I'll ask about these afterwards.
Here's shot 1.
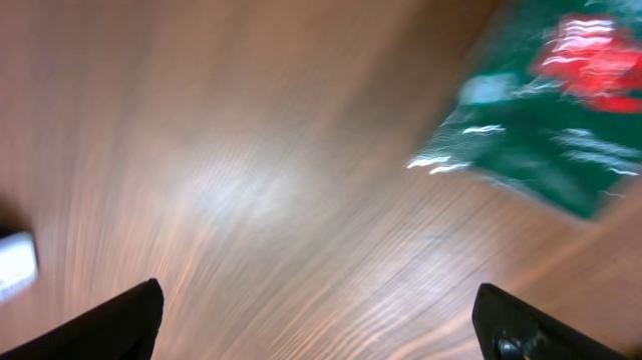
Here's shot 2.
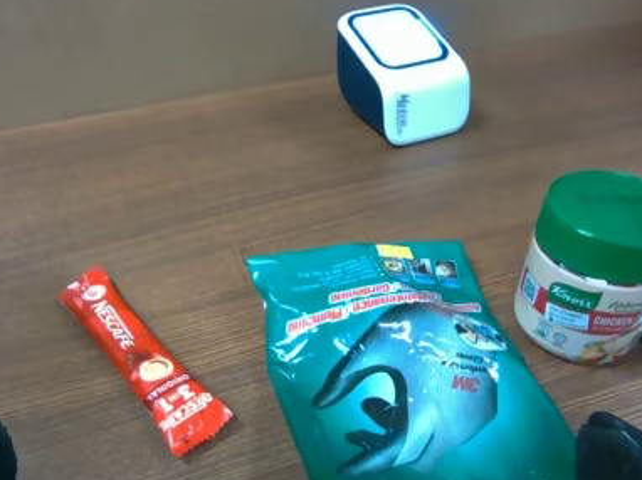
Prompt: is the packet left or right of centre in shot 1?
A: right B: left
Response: A

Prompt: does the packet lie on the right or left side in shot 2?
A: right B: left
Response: A

